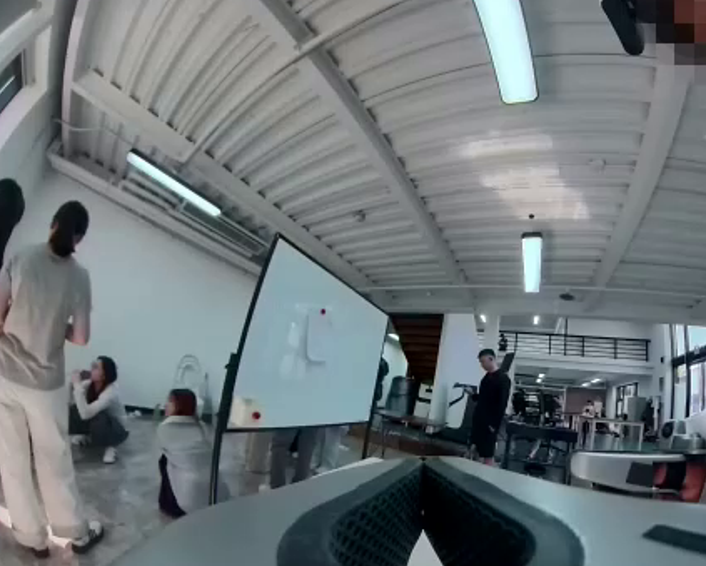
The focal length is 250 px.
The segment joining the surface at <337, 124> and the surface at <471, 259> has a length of 2.30m.
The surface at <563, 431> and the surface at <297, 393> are 3.41m apart.
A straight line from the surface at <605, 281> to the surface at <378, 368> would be 2.88m long.
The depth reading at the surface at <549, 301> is 3.29m.
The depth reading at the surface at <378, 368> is 1.97m.
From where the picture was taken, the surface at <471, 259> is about 3.18m away.
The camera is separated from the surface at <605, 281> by 2.09m.
